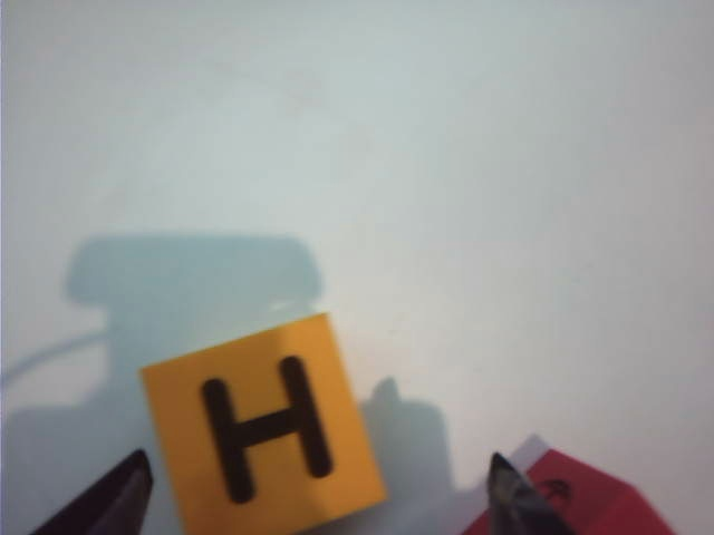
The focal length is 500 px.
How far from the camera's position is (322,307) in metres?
0.185

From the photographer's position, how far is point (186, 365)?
0.129 metres

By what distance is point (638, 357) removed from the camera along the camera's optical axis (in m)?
0.191

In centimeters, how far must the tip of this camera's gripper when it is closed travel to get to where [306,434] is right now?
3.5

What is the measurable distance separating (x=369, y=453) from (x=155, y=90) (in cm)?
15.4

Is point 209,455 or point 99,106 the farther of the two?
point 99,106

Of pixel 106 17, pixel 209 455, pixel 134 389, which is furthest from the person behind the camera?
pixel 106 17

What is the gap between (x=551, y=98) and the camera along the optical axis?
0.205 meters

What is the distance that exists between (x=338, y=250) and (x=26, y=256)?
0.110 m

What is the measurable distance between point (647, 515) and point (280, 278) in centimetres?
13.2

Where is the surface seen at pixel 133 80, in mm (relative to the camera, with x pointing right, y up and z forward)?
(-88, 71, 193)

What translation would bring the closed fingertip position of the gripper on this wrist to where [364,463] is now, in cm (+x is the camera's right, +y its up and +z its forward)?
(0.9, -1.2, 3.5)

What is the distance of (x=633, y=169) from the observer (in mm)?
203

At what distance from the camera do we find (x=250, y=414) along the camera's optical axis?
5.06 inches

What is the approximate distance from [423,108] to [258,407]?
13.2 centimetres

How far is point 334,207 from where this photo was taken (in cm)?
19.1

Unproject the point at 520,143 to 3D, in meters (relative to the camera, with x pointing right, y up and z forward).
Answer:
(0.061, 0.050, 0.201)

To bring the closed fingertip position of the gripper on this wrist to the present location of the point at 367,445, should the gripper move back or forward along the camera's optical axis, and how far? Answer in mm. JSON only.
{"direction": "forward", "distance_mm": 36}

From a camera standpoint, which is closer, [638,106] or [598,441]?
[598,441]

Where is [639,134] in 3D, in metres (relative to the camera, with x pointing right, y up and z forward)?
(0.110, 0.054, 0.206)

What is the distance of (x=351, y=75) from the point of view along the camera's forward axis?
7.88 inches

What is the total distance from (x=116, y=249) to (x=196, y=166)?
0.136ft

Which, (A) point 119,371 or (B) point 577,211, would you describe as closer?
(A) point 119,371

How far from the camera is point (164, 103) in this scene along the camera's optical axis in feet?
0.632

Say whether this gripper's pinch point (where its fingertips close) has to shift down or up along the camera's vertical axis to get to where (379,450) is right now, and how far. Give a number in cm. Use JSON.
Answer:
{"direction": "down", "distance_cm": 2.6}

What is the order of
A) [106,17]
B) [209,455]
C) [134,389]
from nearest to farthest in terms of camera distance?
[209,455]
[134,389]
[106,17]

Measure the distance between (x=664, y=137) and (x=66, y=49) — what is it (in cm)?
23.7
